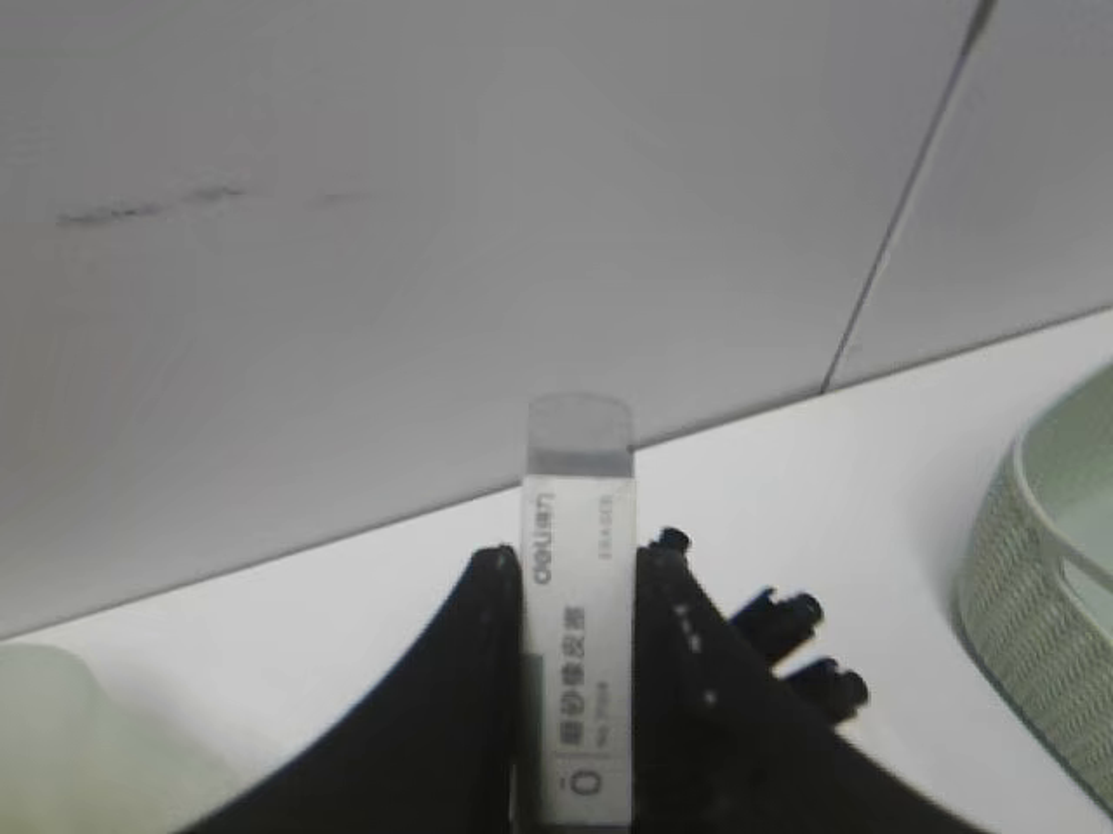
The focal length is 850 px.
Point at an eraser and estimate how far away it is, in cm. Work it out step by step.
Pixel: (578, 608)
Edge pixels: (522, 613), (632, 613)
Size in the image = 632 - 522 = 110 px
Physical size ~ 1.3 cm
Depth = focal length * physical size / size in the image = 850 * 1.3 / 110 = 10.0 cm
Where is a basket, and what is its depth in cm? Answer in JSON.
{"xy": [1044, 593], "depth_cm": 26.2}
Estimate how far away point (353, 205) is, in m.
0.23
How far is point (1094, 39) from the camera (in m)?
0.31
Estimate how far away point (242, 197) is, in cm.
21.8
